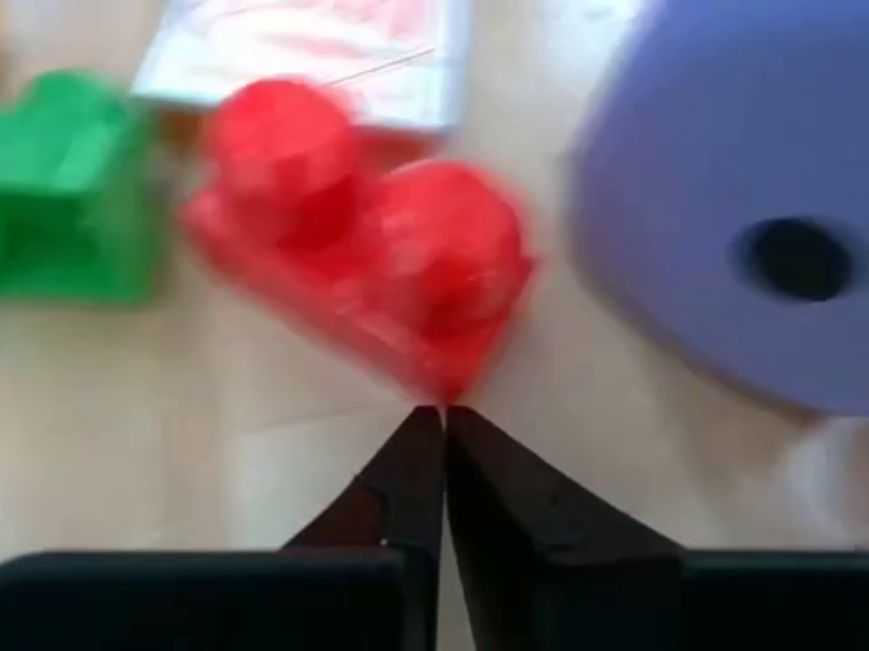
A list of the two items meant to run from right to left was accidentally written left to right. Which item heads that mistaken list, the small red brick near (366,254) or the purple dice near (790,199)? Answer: the small red brick
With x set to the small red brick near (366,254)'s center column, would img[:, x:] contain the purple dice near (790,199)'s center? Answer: yes
